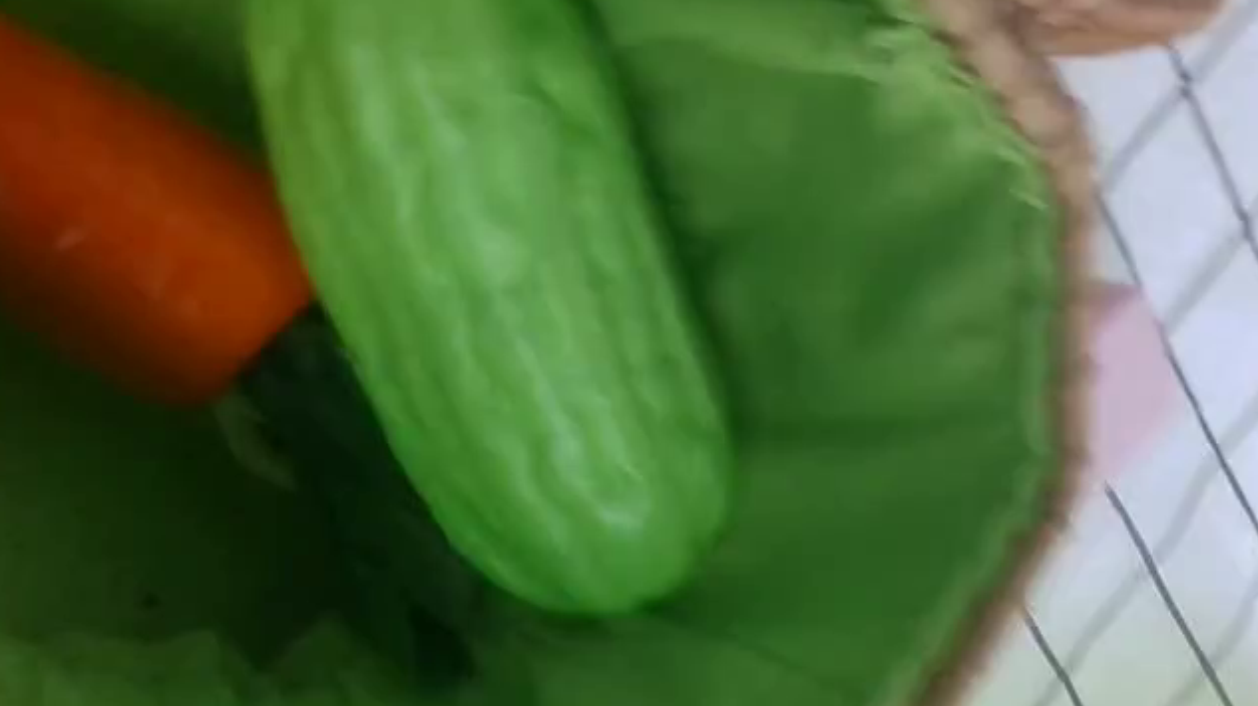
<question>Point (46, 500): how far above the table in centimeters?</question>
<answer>0.0cm</answer>
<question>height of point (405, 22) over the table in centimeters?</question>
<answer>7.2cm</answer>
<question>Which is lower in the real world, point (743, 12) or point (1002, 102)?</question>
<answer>point (743, 12)</answer>
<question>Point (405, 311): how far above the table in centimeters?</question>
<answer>6.9cm</answer>
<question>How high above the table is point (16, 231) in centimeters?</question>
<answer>3.1cm</answer>
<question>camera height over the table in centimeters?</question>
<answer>27.8cm</answer>
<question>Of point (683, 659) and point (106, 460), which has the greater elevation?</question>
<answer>point (683, 659)</answer>
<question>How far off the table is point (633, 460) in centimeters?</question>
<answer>8.2cm</answer>
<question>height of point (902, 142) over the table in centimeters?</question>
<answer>11.2cm</answer>
